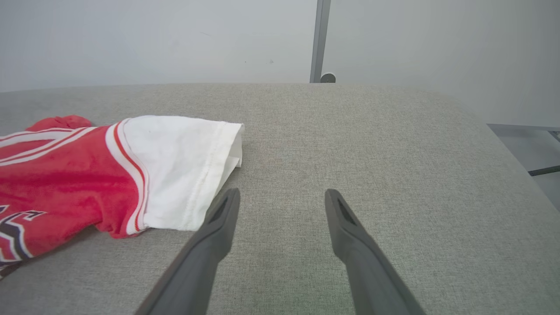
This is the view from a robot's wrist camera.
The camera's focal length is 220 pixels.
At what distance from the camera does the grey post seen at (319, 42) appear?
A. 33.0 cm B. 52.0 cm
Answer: B
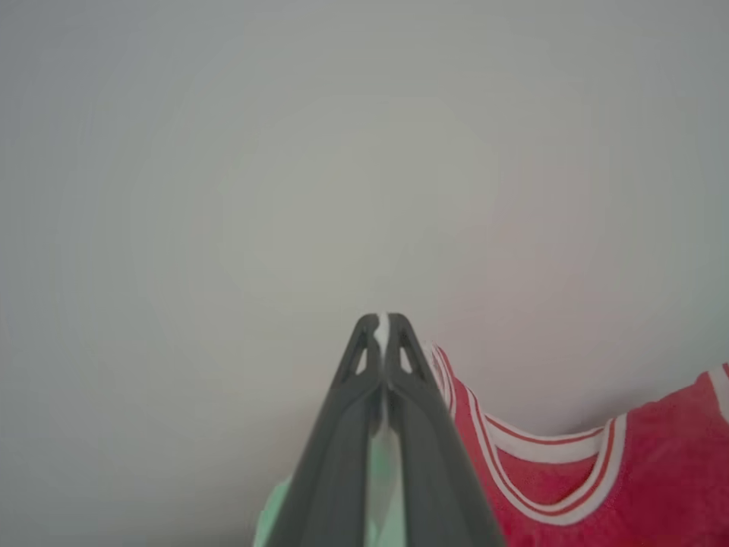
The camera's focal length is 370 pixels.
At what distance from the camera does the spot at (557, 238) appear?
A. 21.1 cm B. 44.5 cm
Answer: A
